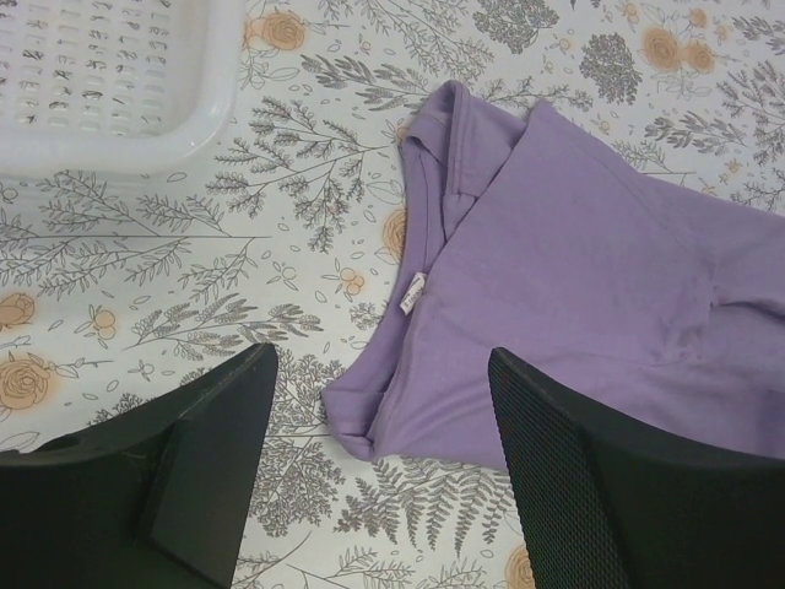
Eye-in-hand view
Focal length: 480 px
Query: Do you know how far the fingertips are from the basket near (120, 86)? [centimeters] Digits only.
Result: 25.0
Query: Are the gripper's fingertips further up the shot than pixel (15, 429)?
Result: yes
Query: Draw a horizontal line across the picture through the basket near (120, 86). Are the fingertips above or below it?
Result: below
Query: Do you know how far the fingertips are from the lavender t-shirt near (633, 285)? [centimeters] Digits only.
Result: 28.7
